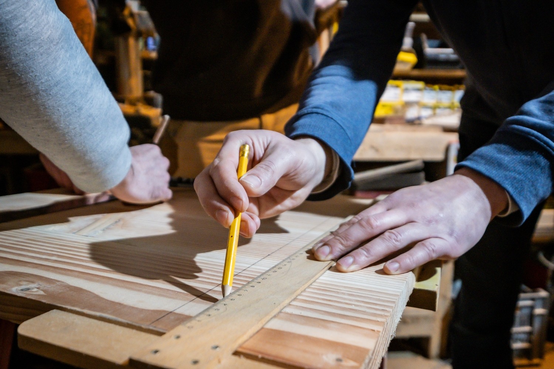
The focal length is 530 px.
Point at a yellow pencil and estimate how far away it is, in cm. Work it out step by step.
Pixel: (234, 230)
Edges: (224, 296), (245, 145)
Span in pixels = √((245 - 224)² + (296 - 145)²) = 152 px
Real span ≈ 14.5 cm
Distance from the camera = focal length · real span / span in pixels = 530 · 14.5 / 152 = 50.6 cm
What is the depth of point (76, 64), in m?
0.560
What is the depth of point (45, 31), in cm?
51.0
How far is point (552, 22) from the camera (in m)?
0.612
